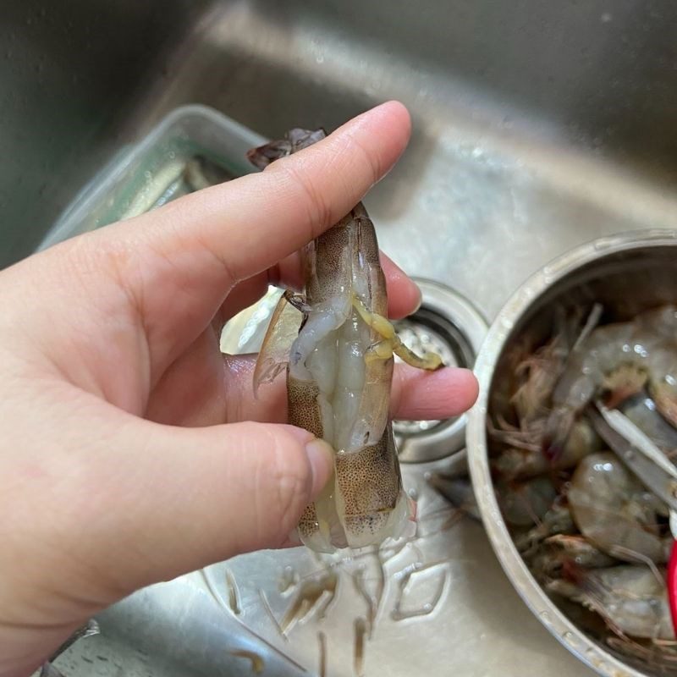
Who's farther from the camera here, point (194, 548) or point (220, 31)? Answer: Point (220, 31).
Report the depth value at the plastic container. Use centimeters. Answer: 48.8cm.
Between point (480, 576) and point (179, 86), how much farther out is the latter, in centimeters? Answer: 9.4cm.
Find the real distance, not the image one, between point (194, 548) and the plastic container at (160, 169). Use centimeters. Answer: 25.2cm.
